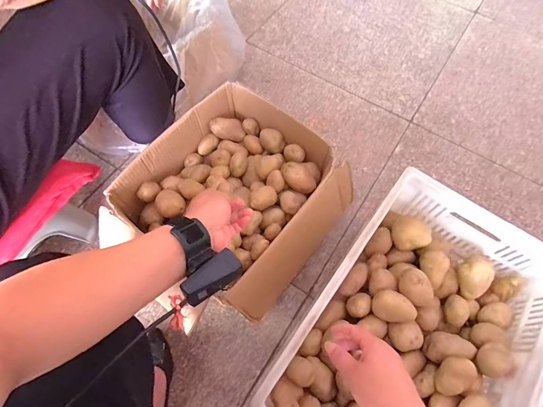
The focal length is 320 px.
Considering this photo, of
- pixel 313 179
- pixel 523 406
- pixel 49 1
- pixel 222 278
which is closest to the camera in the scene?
pixel 222 278

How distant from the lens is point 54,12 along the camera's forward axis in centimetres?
40.8

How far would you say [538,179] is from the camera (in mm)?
920

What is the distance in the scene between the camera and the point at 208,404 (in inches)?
26.19

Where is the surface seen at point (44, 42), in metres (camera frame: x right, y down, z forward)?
(-0.295, -0.209, 0.416)

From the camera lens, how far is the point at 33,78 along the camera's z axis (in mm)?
426

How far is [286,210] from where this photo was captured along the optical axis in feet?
2.211

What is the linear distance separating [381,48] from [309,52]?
0.248m

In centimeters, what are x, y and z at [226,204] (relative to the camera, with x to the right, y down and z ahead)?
(-6.0, 0.2, 42.4)

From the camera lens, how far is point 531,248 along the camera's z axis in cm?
56.9

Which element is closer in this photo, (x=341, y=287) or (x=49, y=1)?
(x=49, y=1)

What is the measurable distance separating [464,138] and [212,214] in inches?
34.87

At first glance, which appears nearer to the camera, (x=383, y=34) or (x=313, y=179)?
(x=313, y=179)

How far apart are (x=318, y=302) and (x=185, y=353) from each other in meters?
0.377

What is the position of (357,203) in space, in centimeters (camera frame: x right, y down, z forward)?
(22.7, 0.0, 86.2)

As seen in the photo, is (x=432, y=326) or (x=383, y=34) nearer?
(x=432, y=326)

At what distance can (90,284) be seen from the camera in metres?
0.305

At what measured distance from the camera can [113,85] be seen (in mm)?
502

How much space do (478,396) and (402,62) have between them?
98.3 cm

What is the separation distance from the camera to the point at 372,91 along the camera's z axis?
104.4 cm

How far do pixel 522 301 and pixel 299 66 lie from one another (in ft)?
2.897

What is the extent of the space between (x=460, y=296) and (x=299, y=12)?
3.593ft

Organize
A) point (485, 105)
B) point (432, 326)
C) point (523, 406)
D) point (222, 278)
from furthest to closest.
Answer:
point (485, 105) → point (432, 326) → point (523, 406) → point (222, 278)
